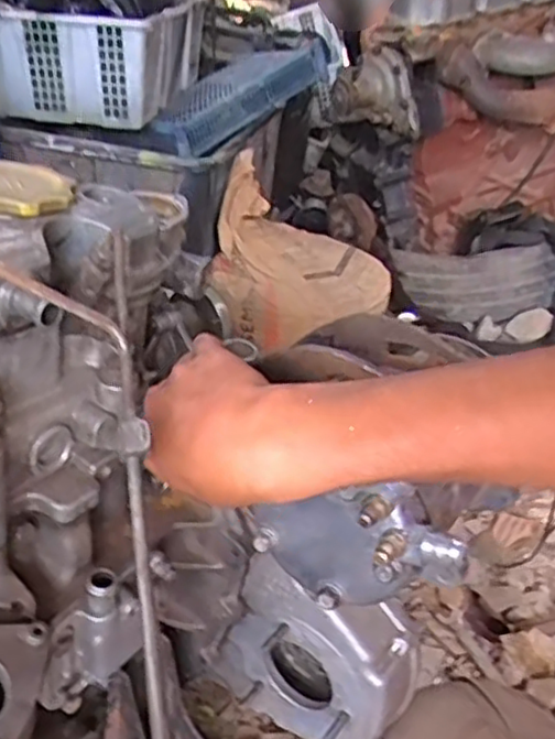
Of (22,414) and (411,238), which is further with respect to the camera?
(411,238)

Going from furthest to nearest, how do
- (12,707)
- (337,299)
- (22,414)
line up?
(337,299) > (22,414) > (12,707)

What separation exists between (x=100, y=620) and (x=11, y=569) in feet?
0.212

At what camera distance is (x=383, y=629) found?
563 mm

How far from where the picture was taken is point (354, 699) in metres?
0.566

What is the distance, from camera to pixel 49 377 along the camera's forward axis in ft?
1.503

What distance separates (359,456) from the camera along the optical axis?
0.341m

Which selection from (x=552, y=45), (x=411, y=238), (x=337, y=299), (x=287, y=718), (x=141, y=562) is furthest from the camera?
(x=411, y=238)

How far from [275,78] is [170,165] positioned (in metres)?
0.333

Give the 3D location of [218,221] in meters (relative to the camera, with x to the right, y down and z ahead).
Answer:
(-0.099, -0.247, 1.248)

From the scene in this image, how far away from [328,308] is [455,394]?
2.690 feet

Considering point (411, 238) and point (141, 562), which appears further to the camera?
point (411, 238)

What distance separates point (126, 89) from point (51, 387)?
84.5cm

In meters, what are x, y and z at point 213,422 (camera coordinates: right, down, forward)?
(-0.033, 0.027, 0.371)

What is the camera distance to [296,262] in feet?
4.131

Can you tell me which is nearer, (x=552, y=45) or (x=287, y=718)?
(x=287, y=718)

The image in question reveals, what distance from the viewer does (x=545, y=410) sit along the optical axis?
12.88 inches

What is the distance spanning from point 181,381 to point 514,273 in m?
1.199

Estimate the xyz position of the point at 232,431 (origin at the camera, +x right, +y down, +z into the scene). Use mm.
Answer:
(-22, 30, 362)

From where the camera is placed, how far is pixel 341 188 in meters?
1.596

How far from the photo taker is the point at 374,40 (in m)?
1.317

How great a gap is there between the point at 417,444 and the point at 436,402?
21 millimetres

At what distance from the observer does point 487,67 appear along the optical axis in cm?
130.2
